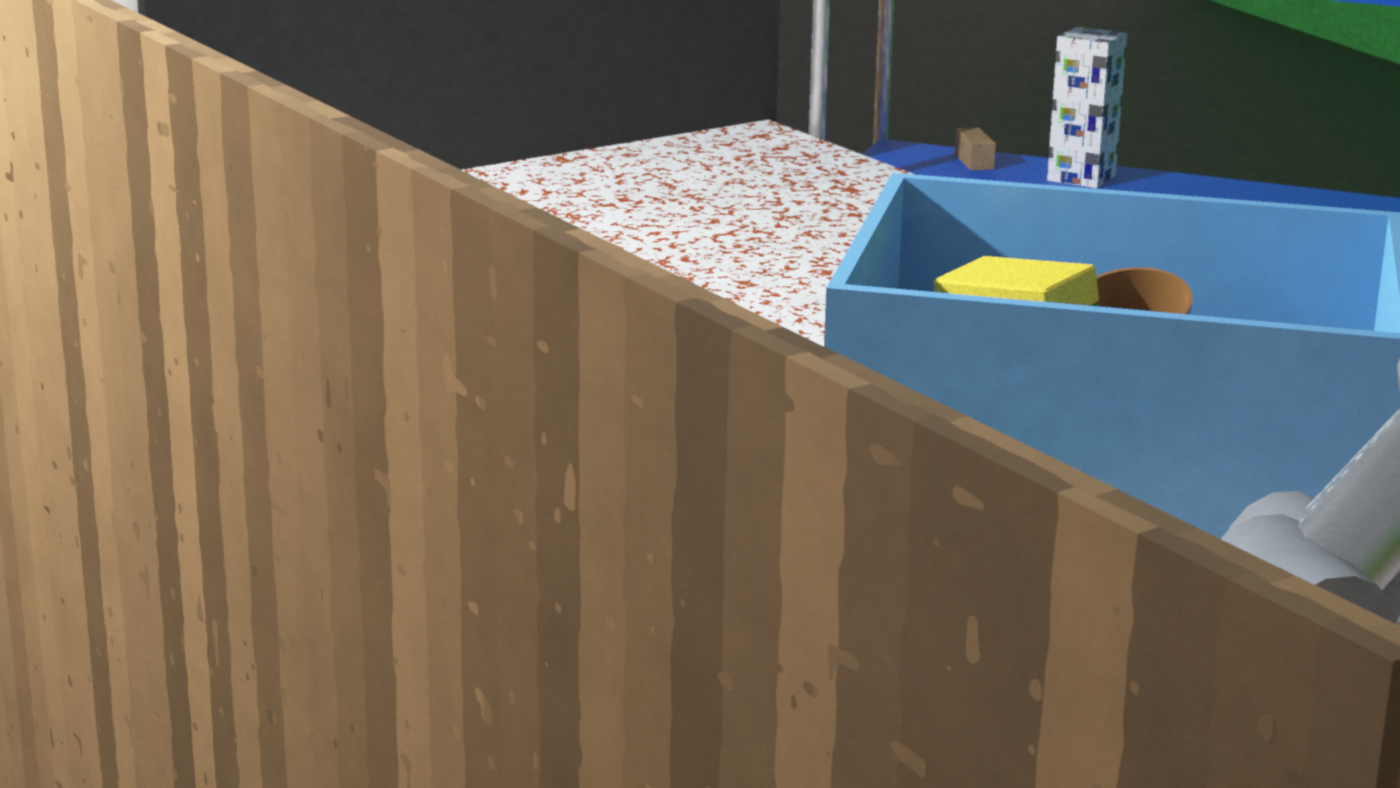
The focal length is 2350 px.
Which one is closer up, the spot at x=564, y=437 or the spot at x=623, y=197? Answer: The spot at x=564, y=437.
Camera distance of the spot at x=1149, y=303? Answer: 1.80 metres.
please estimate depth for the spot at x=1340, y=442 Answer: 1.59 metres.
